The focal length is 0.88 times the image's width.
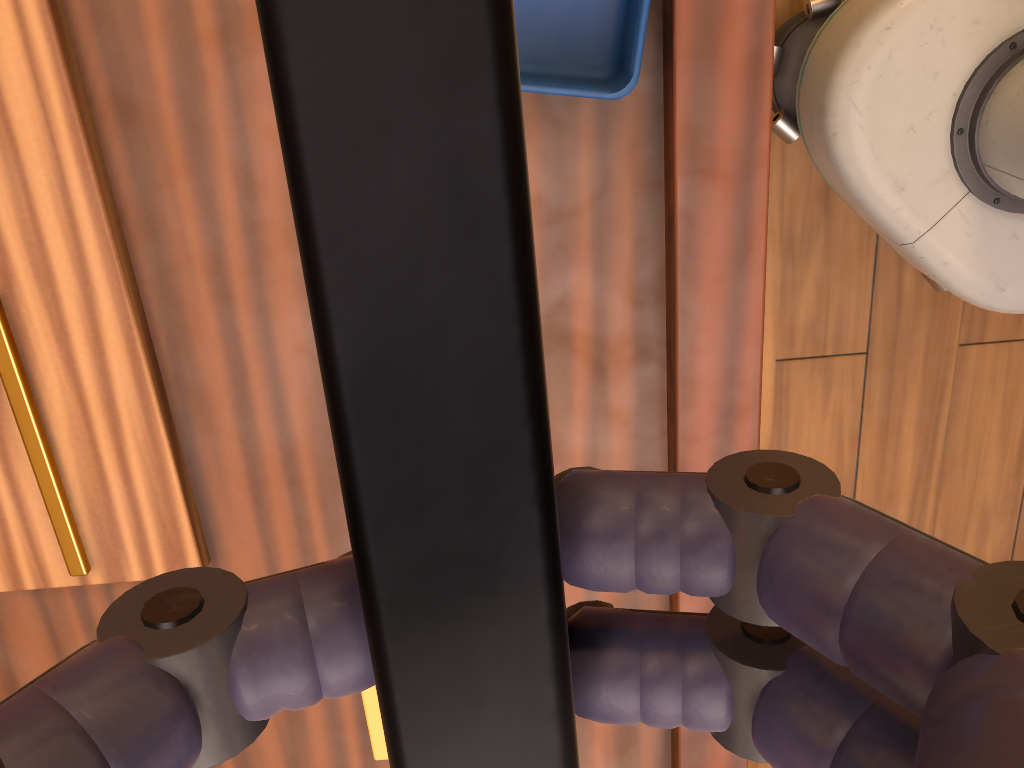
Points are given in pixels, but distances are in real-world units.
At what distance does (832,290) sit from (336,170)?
1.277 m

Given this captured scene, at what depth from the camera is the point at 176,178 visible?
15.46 inches

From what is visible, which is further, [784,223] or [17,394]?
[784,223]

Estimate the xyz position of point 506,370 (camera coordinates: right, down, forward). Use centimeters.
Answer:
(0.0, -0.1, 6.3)

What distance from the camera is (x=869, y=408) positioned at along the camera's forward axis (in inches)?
52.08

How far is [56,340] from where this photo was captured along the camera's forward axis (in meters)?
0.408

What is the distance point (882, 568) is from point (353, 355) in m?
0.039

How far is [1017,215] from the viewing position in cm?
94.1

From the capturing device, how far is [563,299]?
41.9 centimetres

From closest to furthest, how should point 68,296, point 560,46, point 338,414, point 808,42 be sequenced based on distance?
point 338,414 → point 560,46 → point 68,296 → point 808,42

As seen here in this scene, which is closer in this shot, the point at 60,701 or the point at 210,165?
the point at 60,701

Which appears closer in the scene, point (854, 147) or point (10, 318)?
point (10, 318)

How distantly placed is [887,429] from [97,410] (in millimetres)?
1185

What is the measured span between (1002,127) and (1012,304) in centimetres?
22.6

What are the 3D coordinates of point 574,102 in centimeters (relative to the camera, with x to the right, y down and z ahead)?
(2.6, -11.9, 38.3)

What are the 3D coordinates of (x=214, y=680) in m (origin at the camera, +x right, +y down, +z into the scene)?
(-0.024, 0.024, 0.072)

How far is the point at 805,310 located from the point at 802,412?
15.9cm

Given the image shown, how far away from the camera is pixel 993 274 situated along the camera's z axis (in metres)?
0.967

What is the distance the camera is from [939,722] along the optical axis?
0.170 ft

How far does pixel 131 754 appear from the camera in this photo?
66mm

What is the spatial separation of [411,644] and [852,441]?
54.20 inches

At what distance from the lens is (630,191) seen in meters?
0.399

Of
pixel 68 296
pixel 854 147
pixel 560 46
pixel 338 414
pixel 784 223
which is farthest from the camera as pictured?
pixel 784 223
